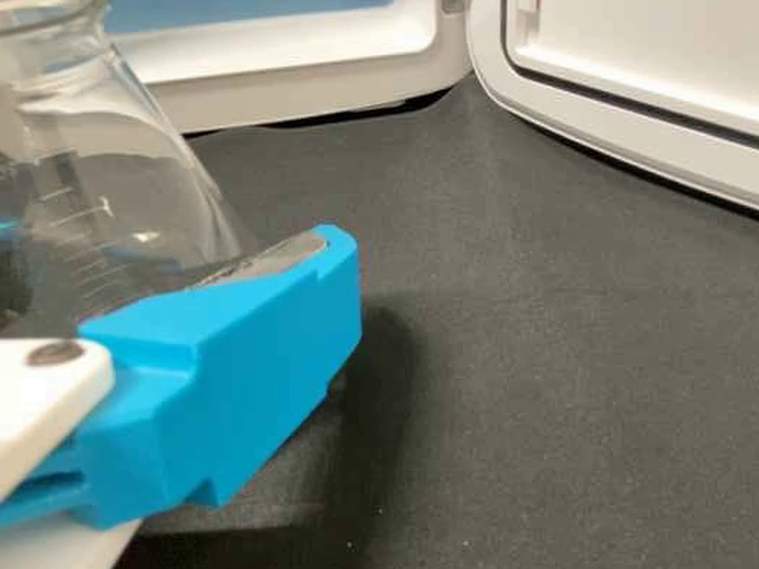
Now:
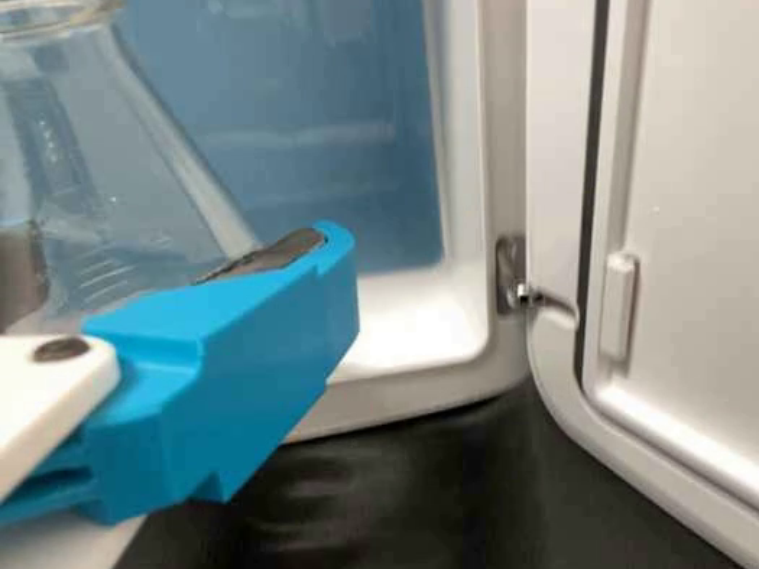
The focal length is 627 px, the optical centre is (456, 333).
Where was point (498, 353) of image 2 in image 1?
[443, 48]
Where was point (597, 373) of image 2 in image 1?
[517, 34]
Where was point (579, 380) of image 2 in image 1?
[504, 46]
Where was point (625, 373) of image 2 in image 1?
[537, 26]
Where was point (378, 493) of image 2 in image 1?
[353, 143]
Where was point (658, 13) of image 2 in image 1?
out of view
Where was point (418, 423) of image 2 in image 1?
[381, 111]
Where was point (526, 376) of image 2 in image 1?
[466, 74]
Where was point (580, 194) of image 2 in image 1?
out of view
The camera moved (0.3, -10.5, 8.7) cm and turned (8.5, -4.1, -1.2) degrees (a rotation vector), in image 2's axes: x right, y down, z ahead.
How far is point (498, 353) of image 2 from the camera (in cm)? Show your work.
Same point in image 1: (443, 48)
Lens distortion: small
With the camera's turn undone = (443, 48) rotated by (-8.5, 4.1, 1.2) degrees = (492, 154)
Shift in y = 154 - 353 = -199 px
Pixels from centre = 154 - 333 = -179 px
Depth = (focal length * move down - pixels from centre * move ahead) / shift = (627 * (-10.5) - (-179) * 8.7) / (-199) = (-6583.5 - (-1557.3)) / (-199) = -5026.2 / (-199) = 25.3 cm
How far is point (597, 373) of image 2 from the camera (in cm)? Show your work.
Same point in image 1: (517, 34)
Lens distortion: small
With the camera's turn undone = (517, 34) rotated by (-8.5, 4.1, 1.2) degrees = (563, 141)
Shift in y = 141 - 373 = -232 px
Pixels from centre = 141 - 333 = -192 px
Depth = (focal length * move down - pixels from centre * move ahead) / shift = (627 * (-10.5) - (-192) * 8.7) / (-232) = (-6583.5 - (-1670.4)) / (-232) = -4913.1 / (-232) = 21.2 cm
